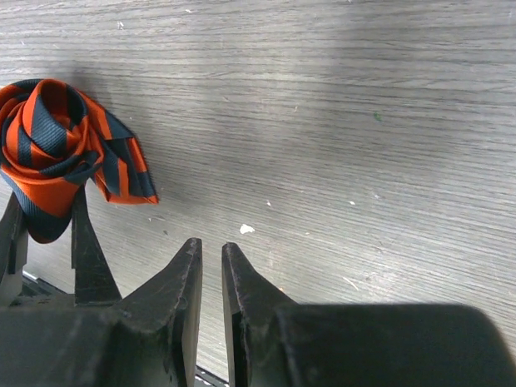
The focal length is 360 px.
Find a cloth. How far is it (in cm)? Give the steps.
Position in the image: (59, 143)
Edge pixels: (0, 173), (126, 128)
Size in pixels = sqrt((126 - 0)**2 + (173 - 128)**2) = 134 px
True size ~ 7.4 cm
Depth = focal length * true size / size in pixels = 360 * 7.4 / 134 = 19.9 cm
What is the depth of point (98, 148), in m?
0.219
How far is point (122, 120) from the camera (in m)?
0.224
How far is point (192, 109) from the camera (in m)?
0.190
